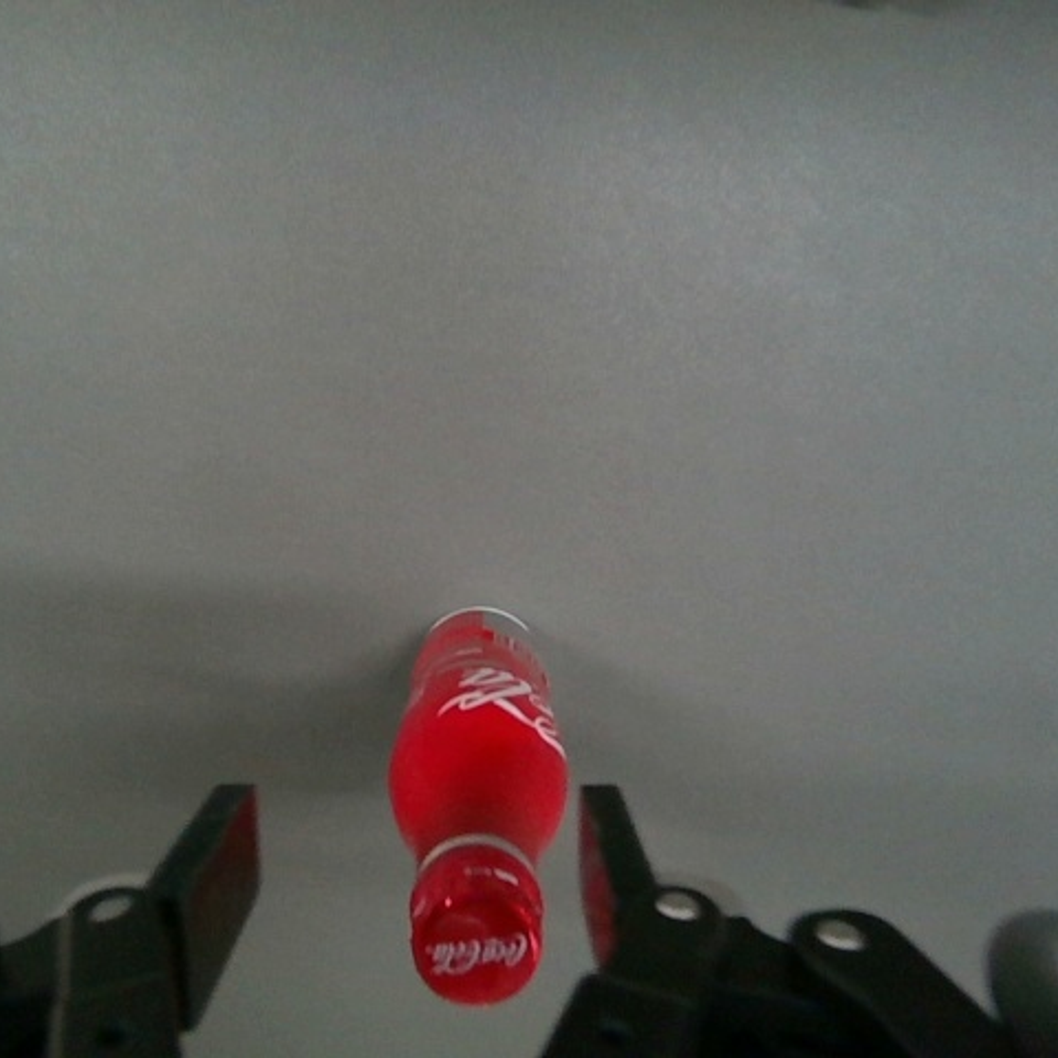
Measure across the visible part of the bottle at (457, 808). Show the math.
Real span: about 4.7 cm
Edges: (398, 817), (566, 794)
Span in the image = sqrt((566 - 398)^2 + (817 - 794)^2) = 170 px
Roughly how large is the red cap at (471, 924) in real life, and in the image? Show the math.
Real span: about 2.7 cm
Edges: (413, 924), (541, 924)
Span in the image = 541 - 413 = 128 px
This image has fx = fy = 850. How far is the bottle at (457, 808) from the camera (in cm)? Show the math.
Depth = focal length * real span / span in the image = 850 * 4.7 / 170 = 23.5 cm
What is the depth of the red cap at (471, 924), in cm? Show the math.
Depth = focal length * real span / span in the image = 850 * 2.7 / 128 = 17.9 cm
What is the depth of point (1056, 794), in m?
0.357
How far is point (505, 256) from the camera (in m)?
0.330
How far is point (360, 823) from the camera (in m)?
0.361
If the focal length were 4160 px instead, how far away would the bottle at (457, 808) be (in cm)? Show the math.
Depth = focal length * real span / span in the image = 4160 * 4.7 / 170 = 115.0 cm
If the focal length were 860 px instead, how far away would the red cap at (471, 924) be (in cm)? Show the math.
Depth = focal length * real span / span in the image = 860 * 2.7 / 128 = 18.1 cm
